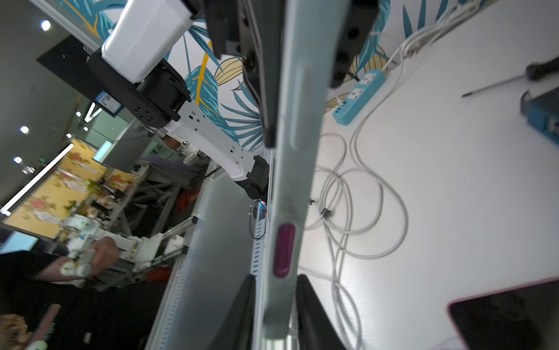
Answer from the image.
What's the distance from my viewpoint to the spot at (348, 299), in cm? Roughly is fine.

33 cm

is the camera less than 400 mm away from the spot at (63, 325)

nope

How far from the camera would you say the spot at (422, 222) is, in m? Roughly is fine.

0.31 m

